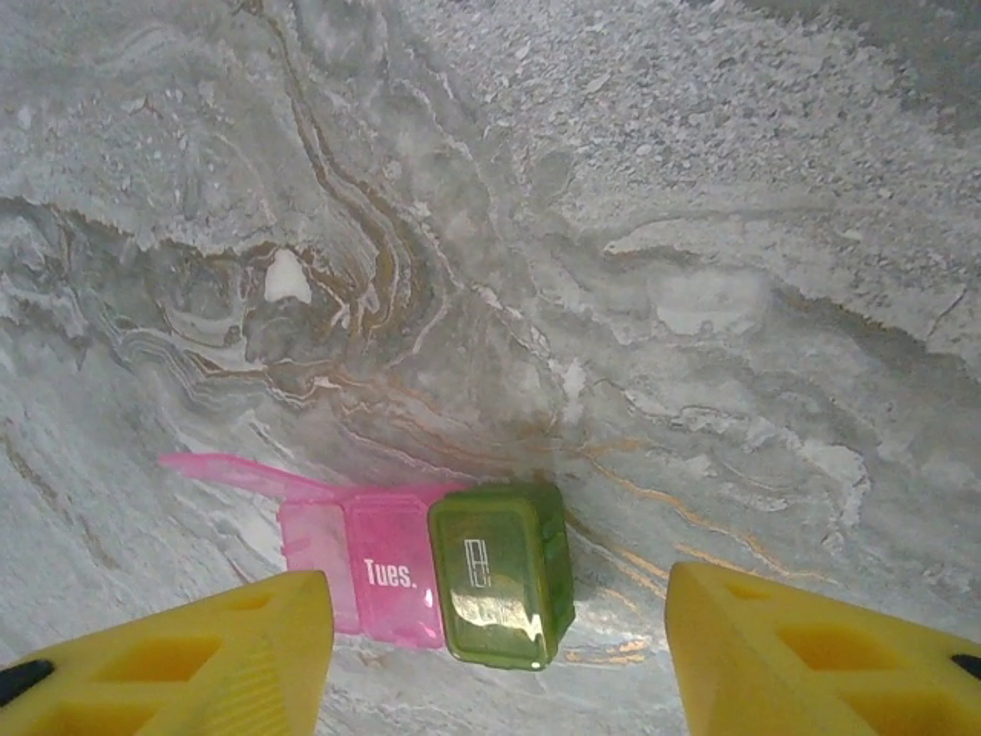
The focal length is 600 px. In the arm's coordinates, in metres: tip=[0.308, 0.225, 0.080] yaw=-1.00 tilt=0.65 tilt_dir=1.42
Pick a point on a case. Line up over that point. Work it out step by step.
Case: at (391, 575)
Going straight down, the gripper lands at: (625, 502)
Gap right in the picture ~ -0.056 m
Gap up in the picture ~ -0.020 m
Picture right, in the arm's axes = (cos(yaw), sin(yaw)) = (cos(-1.00), sin(-1.00)) = (0.540, -0.841)
Picture up, in the arm's axes = (-sin(yaw), cos(yaw)) = (0.841, 0.540)
Move = gap right * picture right + gap up * picture up = -0.056 * (0.540, -0.841) + (-0.020) * (0.841, 0.540) = (-0.047, 0.036) m
New position = tip + move = (0.308, 0.225) + (-0.047, 0.036) = (0.261, 0.261) m
Distance to move = sqrt((-0.047)**2 + 0.036**2) = 0.059 m
Lined up before the move (within 0.02 m)? 0.059 >= 0.02, so no
